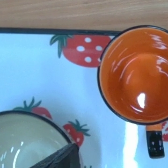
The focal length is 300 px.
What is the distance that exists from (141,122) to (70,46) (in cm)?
15.4

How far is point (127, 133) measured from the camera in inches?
13.85

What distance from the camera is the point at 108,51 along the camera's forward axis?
0.925ft

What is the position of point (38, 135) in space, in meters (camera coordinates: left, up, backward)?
(0.046, -0.055, -0.334)

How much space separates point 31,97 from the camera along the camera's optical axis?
1.274 ft

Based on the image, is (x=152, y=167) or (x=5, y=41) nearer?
(x=152, y=167)

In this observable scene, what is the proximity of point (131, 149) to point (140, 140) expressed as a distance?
0.046ft

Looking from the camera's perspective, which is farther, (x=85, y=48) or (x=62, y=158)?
(x=85, y=48)

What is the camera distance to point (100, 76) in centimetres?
27.8

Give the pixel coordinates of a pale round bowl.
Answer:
[1, 149]

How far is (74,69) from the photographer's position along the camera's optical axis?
37.8 cm

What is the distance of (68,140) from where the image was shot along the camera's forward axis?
30.3cm

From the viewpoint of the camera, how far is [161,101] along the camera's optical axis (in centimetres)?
32.9

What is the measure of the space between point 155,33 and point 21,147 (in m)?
0.188

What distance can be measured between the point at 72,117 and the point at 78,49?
0.263 ft

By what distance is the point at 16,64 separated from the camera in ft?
1.304

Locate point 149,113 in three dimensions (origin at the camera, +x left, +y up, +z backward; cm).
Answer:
(-6.3, -2.8, -28.6)

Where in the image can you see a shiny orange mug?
(146, 75)
